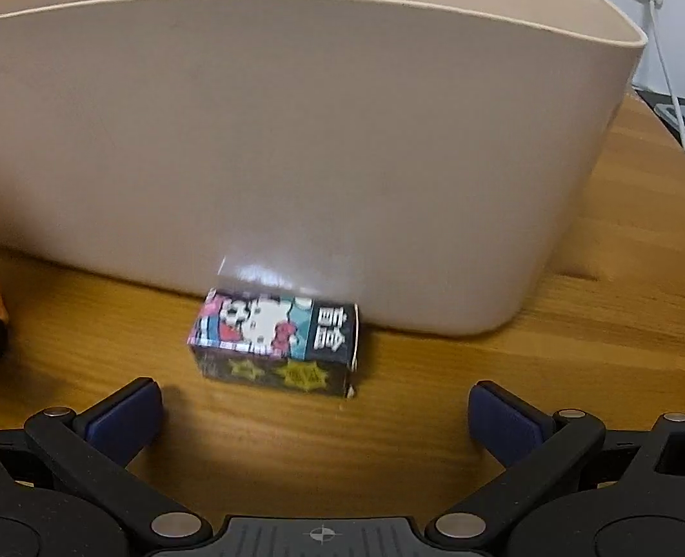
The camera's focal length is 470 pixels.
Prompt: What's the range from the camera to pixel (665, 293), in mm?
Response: 201mm

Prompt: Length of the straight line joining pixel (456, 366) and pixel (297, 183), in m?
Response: 0.089m

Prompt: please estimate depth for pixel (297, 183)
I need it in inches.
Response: 4.8in

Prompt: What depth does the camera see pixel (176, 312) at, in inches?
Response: 7.0in

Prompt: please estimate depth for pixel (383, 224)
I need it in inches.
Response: 5.1in

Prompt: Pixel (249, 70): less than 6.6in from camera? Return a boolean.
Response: true

